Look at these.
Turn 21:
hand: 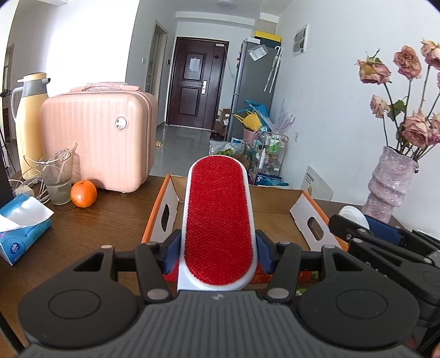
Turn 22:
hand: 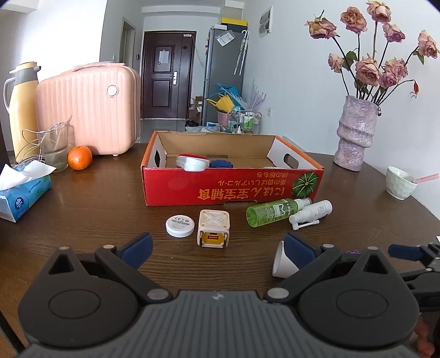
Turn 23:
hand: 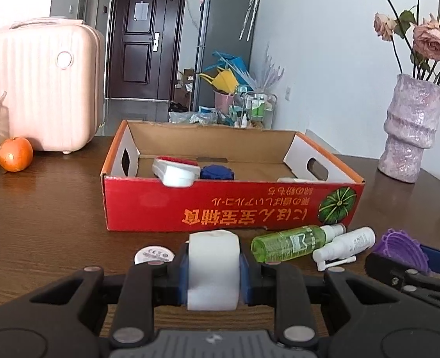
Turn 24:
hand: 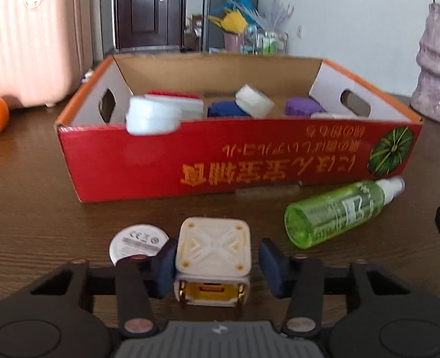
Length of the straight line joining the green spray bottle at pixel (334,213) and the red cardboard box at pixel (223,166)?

3.5 inches

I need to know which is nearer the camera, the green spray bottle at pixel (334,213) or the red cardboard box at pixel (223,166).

The green spray bottle

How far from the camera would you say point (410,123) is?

8.5 inches

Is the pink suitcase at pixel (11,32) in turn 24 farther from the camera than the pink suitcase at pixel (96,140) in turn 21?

No

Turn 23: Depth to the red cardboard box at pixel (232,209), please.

13.0 inches

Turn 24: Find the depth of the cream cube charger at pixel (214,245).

5.8 inches

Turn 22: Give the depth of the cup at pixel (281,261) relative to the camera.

8.0 inches

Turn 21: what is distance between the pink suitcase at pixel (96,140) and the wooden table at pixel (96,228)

7.6 inches

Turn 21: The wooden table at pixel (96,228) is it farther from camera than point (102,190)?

No

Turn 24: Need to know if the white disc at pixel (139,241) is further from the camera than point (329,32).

No

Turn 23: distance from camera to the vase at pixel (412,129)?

21.2 inches

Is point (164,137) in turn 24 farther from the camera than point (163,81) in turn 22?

No

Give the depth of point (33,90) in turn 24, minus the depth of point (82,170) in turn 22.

-3.0 inches

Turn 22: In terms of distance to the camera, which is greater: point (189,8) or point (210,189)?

Point (189,8)

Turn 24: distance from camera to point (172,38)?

161.8 inches

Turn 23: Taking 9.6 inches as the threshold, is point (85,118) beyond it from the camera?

Yes

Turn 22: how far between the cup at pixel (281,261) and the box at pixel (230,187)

6.3 inches

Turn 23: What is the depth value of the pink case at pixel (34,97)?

16.5 inches

